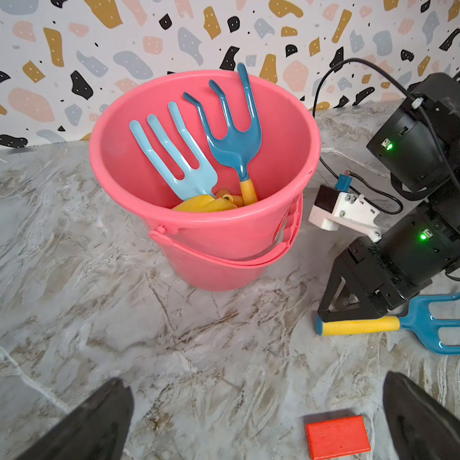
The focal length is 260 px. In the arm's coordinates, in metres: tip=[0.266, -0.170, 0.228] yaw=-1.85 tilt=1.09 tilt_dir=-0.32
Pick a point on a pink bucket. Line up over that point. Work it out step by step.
Pink bucket: at (219, 248)
Spot straight below the gripper: (240, 422)
Offset right in the picture ≈ -0.027 m
Offset up in the picture ≈ 0.112 m
Picture right, in the arm's axes = (cos(yaw), sin(yaw)) = (cos(-1.85), sin(-1.85)) = (-0.276, -0.961)
Picture up, in the arm's axes = (-sin(yaw), cos(yaw)) = (0.961, -0.276)
Move = offset right × picture right + offset up × picture up = -0.027 × (-0.276, -0.961) + 0.112 × (0.961, -0.276) = (0.115, -0.005) m
Goal = tip + move = (0.266, -0.170) + (0.115, -0.005) = (0.381, -0.175) m
Length of the move = √(0.115² + (-0.005)²) = 0.115 m
Lined up before the move (within 0.02 m)? 0.115 ≥ 0.02, so no
